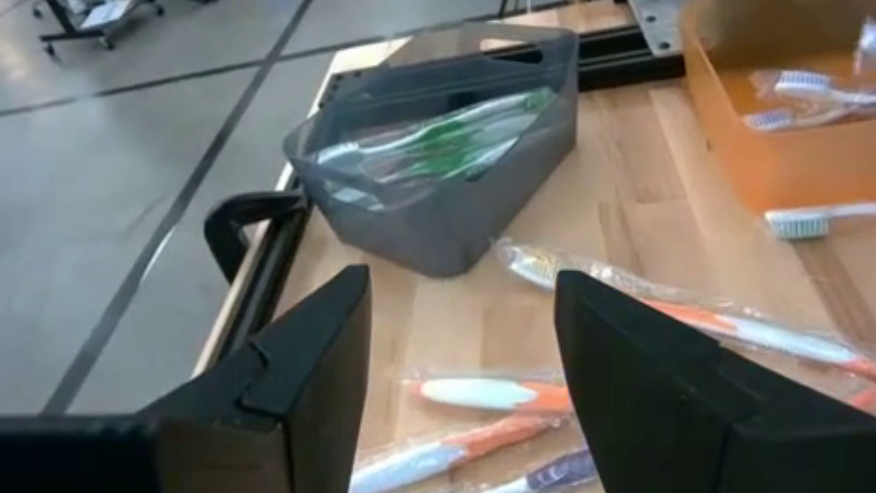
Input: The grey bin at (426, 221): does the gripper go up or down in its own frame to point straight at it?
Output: To aim directly at the grey bin at (426, 221), the end effector must shift, in its own frame, down.
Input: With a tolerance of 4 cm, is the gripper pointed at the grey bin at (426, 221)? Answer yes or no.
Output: No
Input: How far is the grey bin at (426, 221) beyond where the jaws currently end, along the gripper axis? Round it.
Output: 24 cm in the pointing direction.
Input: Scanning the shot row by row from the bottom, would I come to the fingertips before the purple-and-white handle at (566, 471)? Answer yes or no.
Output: No.
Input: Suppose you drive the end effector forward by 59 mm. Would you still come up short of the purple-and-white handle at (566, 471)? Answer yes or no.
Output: Yes
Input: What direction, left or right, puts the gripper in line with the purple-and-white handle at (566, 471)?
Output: I'm going with right.
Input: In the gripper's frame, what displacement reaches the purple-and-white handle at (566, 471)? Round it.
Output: Go 6 cm to the right, 16 cm down and 11 cm forward.
